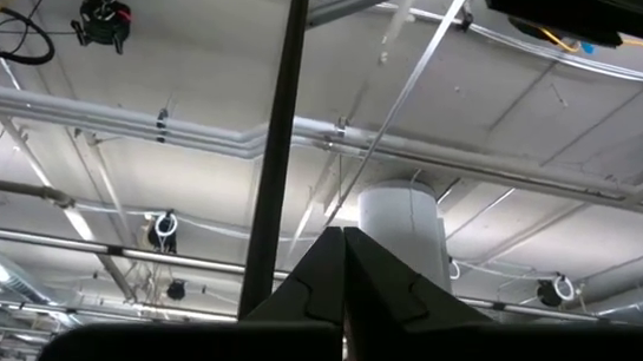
Input: Depth to pixel column 594, row 284, please.
A) 2.63 metres
B) 5.13 metres
C) 10.02 metres
D) 1.34 metres
Output: B) 5.13 metres
Input: How far is pixel column 439, row 279 from pixel column 507, row 197?
A) 4.73 metres
B) 2.27 metres
C) 1.09 metres
Output: C) 1.09 metres
Input: Camera-to-pixel column 182, row 17 range?
A) 2.29 metres
B) 1.11 metres
Output: A) 2.29 metres
Input: What's the range from the camera to pixel column 45, row 28?
A) 1.23 metres
B) 2.29 metres
Output: B) 2.29 metres
Input: Is pixel column 13, row 71 less than 3.7 metres out from the lens?
A) Yes
B) No
Output: A) Yes
Input: depth check: pixel column 559, row 315 vs pixel column 507, row 197, which is farther
A) pixel column 507, row 197
B) pixel column 559, row 315
Output: B) pixel column 559, row 315
Input: Where along the depth axis is pixel column 439, row 279, counting from the camera?
A) 3.25 metres
B) 6.94 metres
Output: A) 3.25 metres
